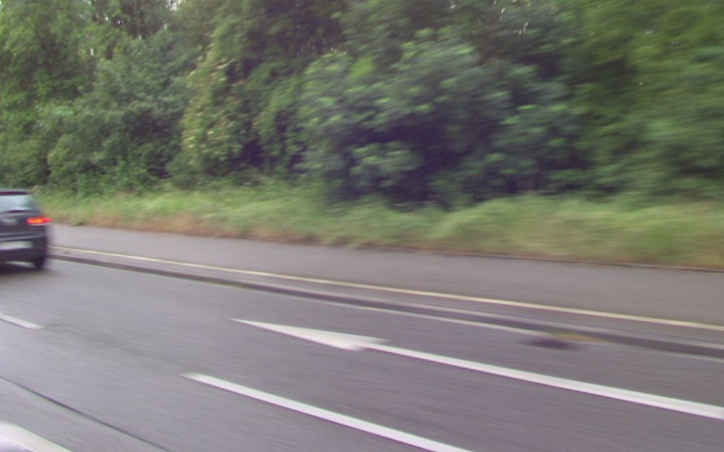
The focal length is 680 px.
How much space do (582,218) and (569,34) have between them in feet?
16.8

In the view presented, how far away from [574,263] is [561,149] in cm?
326

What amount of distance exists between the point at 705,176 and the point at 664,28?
9.66 ft

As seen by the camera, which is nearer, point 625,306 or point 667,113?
point 625,306

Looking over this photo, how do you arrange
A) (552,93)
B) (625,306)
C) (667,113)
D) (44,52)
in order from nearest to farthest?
(625,306) < (667,113) < (552,93) < (44,52)

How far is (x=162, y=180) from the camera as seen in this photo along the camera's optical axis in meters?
24.2

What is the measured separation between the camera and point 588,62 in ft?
49.1

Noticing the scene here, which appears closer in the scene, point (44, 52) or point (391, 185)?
point (391, 185)

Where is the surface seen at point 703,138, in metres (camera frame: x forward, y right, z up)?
(10.02, 4.96, 1.25)

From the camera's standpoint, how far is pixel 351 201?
14.5m

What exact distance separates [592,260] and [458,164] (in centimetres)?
459

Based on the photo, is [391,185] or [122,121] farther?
[122,121]

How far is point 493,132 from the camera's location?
13.8 metres

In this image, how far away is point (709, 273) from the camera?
858 centimetres

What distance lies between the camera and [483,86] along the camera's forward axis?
1277cm

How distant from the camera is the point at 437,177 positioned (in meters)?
13.7

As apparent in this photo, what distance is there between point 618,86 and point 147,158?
15.8 m

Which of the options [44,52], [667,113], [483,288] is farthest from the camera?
[44,52]

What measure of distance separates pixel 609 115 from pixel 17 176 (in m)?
26.2

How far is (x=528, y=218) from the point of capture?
1073 centimetres

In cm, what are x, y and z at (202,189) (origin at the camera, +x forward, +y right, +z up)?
(2185, -522, 117)

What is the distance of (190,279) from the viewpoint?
10489 millimetres

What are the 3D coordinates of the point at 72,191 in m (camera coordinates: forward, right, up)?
(24.81, -10.87, 1.26)
